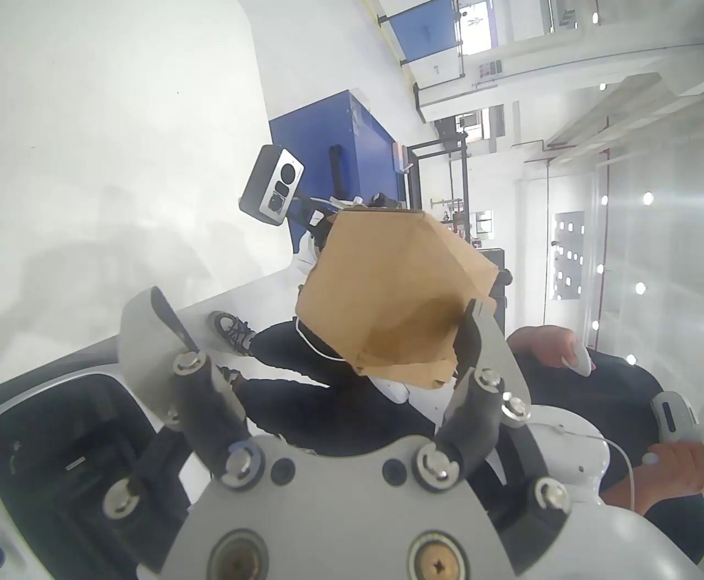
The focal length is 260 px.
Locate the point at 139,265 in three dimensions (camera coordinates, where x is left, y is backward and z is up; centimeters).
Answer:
(28.3, -35.9, 3.4)

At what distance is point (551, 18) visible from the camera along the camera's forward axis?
3.93m

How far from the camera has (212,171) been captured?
0.47 metres

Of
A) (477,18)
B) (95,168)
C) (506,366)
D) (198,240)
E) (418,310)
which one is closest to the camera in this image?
(506,366)

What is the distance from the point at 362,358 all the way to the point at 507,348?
0.06 metres

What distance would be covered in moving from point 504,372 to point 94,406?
880mm

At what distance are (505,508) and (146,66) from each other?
0.60 m

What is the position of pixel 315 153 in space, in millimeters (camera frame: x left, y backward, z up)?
(72, -722, 378)

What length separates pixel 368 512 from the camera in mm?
50

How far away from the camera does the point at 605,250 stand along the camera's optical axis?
5.40 m

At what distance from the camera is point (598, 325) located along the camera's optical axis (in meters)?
5.61

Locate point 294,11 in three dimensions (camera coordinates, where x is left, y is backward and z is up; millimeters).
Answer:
(365, -1883, 2142)

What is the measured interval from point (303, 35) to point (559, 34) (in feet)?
15.73

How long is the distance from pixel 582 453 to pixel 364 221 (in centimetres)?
38.5

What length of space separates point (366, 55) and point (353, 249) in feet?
13.63

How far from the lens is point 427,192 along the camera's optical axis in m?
5.98

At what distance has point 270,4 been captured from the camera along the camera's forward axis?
1.65 metres

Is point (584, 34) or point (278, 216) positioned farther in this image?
point (584, 34)

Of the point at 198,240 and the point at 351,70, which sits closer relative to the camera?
the point at 198,240

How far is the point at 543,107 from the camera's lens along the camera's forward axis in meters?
5.45

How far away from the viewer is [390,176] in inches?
42.10

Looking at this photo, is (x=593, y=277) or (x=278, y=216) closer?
(x=278, y=216)

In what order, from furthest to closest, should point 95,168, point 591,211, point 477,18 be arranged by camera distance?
point 591,211 > point 477,18 > point 95,168
